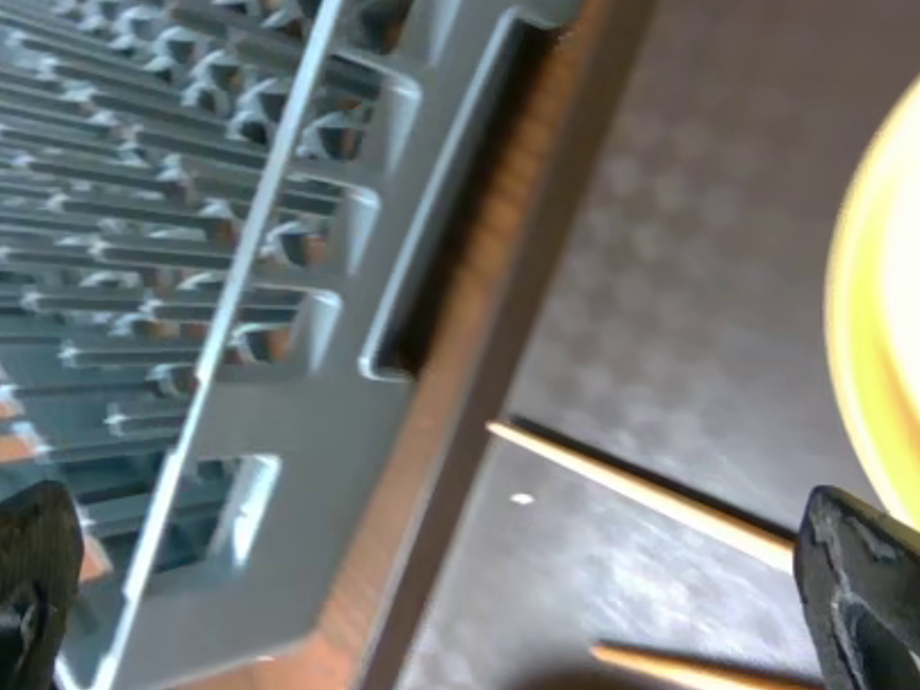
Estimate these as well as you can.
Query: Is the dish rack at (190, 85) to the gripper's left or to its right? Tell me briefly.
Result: Looks like left.
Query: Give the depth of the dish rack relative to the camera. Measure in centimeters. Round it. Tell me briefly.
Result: Depth: 42 cm.
